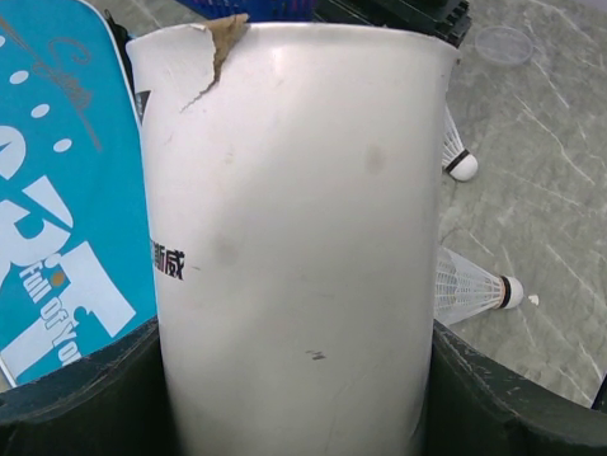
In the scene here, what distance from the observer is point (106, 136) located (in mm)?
443

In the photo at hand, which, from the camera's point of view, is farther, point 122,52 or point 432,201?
point 122,52

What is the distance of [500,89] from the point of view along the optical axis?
54.0cm

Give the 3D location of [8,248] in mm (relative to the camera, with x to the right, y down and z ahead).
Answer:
(-231, 16, 397)

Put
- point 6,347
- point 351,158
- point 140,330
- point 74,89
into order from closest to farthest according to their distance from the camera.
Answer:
point 351,158, point 140,330, point 6,347, point 74,89

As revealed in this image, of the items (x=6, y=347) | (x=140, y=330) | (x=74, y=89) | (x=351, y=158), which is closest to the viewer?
(x=351, y=158)

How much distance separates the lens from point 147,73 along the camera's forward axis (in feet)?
0.290

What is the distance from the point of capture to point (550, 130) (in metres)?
0.505

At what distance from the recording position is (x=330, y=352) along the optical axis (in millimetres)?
87

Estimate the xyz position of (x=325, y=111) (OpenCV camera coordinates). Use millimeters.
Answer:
(4, -18, 80)

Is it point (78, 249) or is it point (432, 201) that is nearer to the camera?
point (432, 201)

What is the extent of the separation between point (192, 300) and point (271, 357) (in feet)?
0.058

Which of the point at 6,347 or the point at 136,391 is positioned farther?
the point at 6,347

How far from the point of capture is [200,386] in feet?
0.305

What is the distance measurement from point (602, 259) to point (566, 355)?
0.334 ft

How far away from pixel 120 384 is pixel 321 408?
3.8 centimetres

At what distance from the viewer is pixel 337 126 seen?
0.080 metres

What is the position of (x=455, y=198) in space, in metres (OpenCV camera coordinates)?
(0.141, -0.027, 0.458)

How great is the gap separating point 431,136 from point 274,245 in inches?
1.41

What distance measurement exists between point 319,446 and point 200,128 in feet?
0.197

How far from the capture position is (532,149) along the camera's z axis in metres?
0.491

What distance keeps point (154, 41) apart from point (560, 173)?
0.476m

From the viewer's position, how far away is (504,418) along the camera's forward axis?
72 mm
